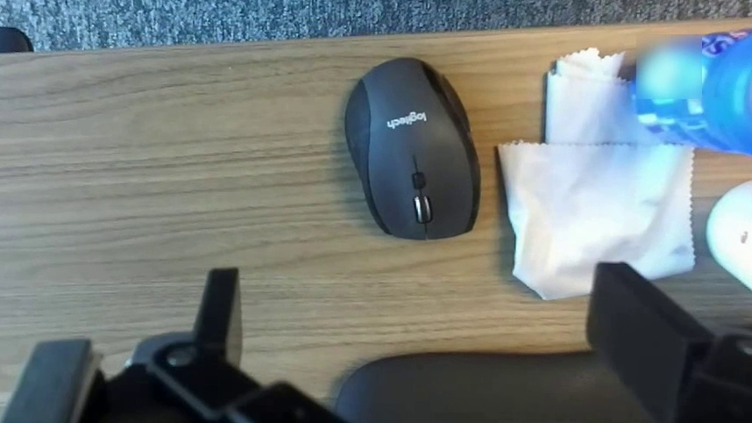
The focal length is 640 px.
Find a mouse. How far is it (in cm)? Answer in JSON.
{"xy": [412, 153], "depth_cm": 34.3}
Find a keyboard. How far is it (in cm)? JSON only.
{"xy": [486, 388], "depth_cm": 39.2}
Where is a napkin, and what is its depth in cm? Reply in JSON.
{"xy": [600, 206], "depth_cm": 36.8}
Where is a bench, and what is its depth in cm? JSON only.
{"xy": [31, 215], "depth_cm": 41.1}
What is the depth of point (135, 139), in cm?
39.5
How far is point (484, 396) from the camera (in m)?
0.392
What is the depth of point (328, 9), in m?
1.067
